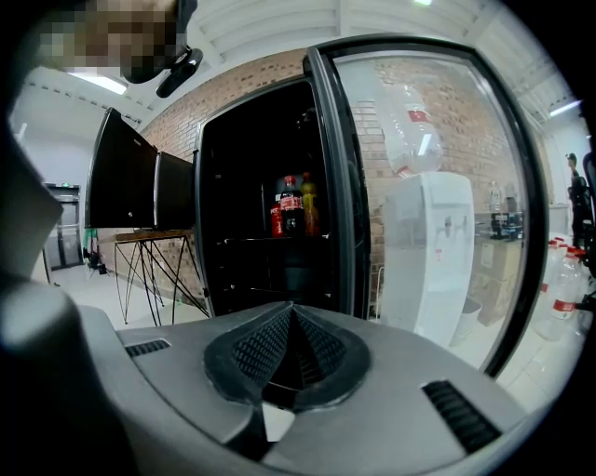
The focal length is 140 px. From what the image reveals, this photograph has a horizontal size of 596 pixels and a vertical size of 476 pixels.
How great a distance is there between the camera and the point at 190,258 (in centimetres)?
114.8

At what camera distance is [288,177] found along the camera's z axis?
36.2 centimetres

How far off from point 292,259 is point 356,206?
18.17 inches

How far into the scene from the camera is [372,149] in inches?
32.51

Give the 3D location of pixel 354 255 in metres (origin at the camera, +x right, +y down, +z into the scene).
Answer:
(0.068, 0.025, 0.165)

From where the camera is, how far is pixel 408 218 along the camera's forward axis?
52.7 centimetres

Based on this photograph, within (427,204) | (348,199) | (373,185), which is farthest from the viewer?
(373,185)

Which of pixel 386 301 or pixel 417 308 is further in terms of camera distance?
pixel 386 301

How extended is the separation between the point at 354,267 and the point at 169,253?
1.915 metres

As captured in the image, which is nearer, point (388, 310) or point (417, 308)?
point (417, 308)

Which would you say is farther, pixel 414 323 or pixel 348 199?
pixel 414 323

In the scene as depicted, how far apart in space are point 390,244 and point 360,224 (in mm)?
672

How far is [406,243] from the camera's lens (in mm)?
556

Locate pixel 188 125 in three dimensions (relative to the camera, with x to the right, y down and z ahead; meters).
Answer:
(-1.161, -1.159, 1.018)

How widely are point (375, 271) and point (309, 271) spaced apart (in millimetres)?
582

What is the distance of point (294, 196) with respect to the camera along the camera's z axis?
351 mm

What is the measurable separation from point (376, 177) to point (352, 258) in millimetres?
920

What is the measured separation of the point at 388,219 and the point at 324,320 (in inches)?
30.75

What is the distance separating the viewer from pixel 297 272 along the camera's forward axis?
1.950 feet

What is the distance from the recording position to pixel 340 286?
17.1 cm

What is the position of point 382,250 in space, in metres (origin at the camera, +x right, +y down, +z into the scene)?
(0.561, 0.106, 0.864)

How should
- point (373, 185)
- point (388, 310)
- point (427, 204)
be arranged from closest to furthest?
point (427, 204), point (388, 310), point (373, 185)

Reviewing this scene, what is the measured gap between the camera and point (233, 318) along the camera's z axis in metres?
0.079
